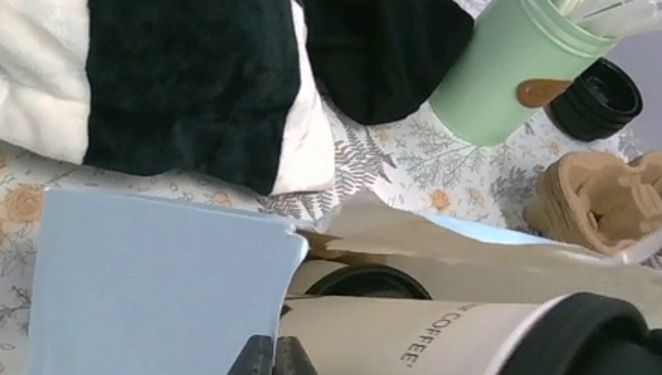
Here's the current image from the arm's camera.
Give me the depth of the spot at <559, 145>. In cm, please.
I'd estimate 72.7 cm.

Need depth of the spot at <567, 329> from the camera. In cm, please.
12.2 cm or so.

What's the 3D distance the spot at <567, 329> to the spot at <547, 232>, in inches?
19.7 in

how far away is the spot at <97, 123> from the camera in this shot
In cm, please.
Looks like 41.7 cm.

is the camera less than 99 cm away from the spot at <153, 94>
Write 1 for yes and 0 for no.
1

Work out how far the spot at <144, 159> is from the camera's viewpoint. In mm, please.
436 mm from the camera.

